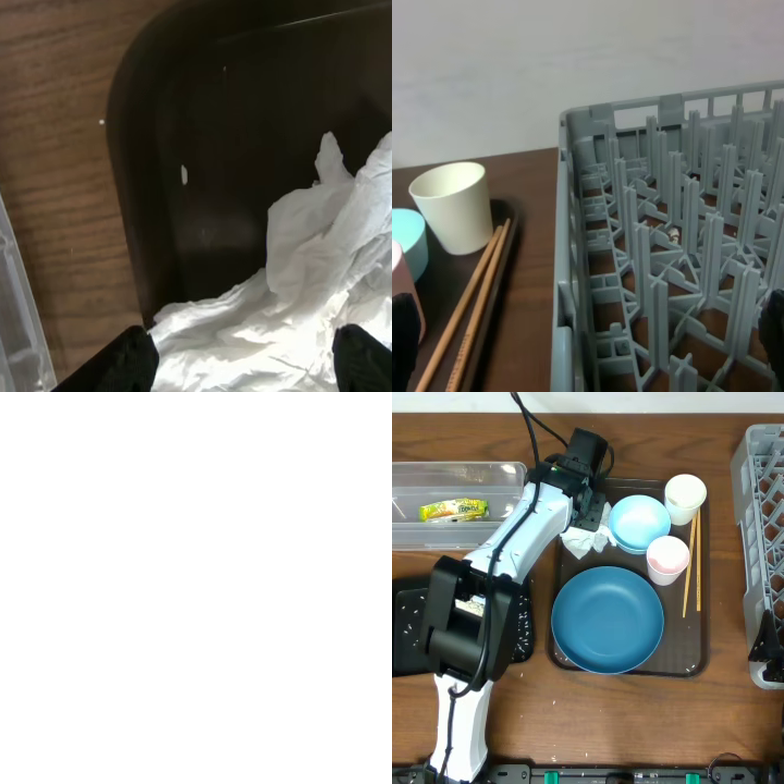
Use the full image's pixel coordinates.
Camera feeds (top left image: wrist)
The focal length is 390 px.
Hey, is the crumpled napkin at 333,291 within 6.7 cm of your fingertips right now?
Yes
